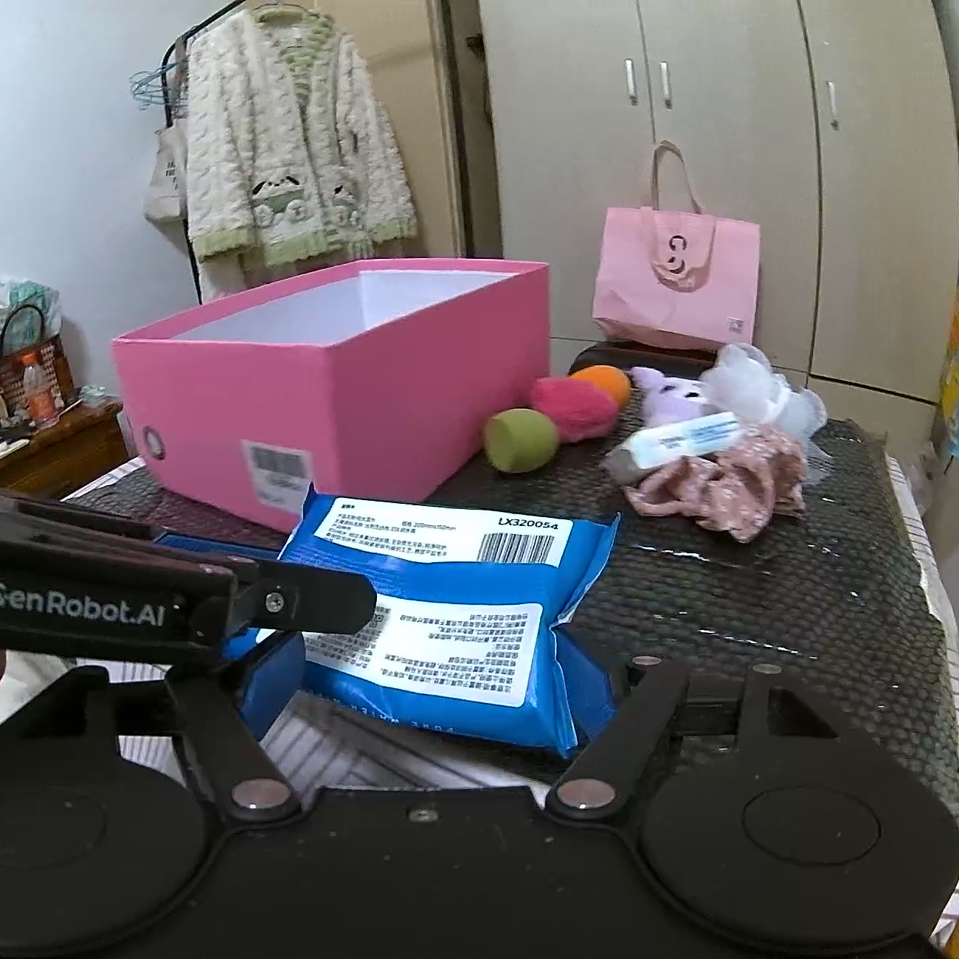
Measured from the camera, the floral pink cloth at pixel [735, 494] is 25 centimetres away.
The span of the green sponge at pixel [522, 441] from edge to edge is 5 centimetres.
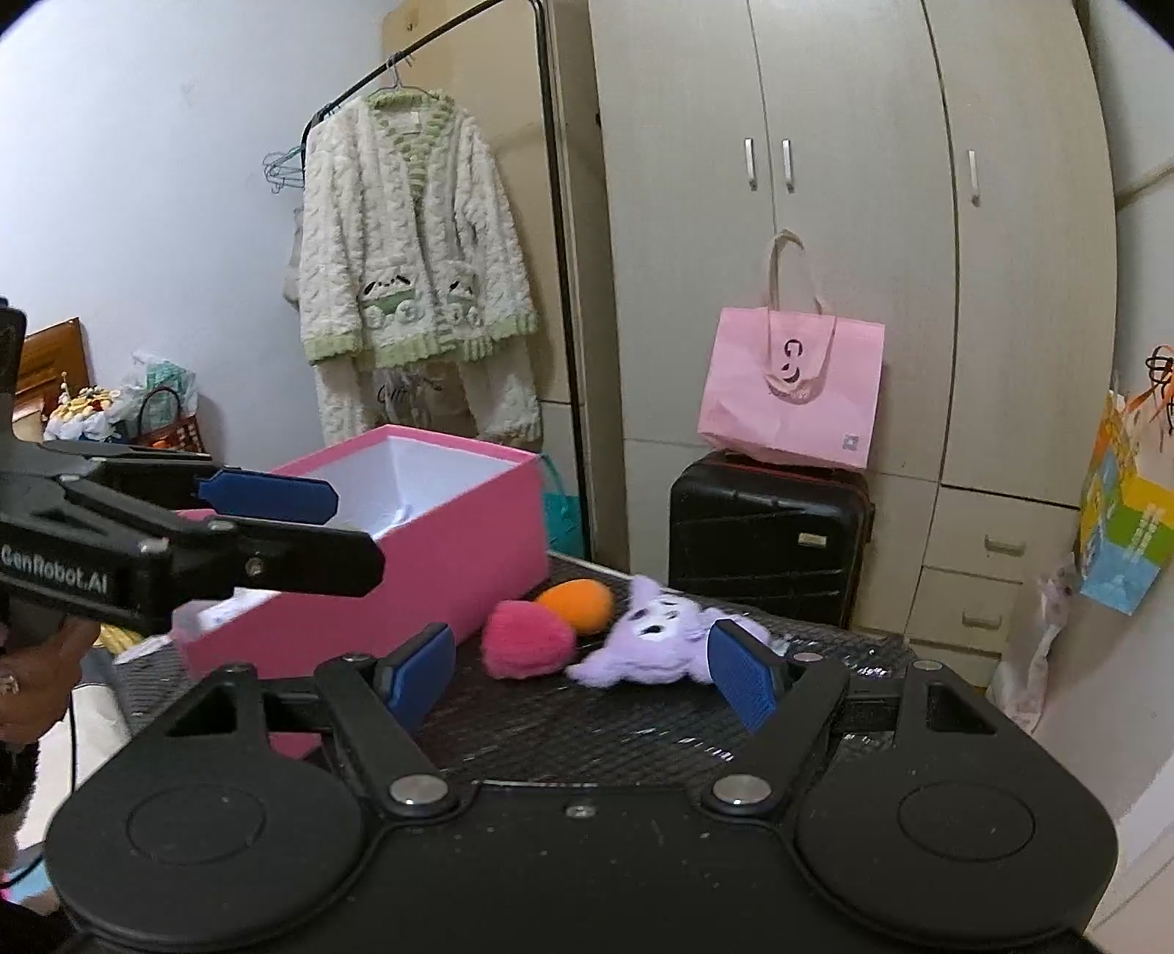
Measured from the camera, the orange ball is 37 centimetres away.
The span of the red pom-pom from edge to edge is 6 centimetres.
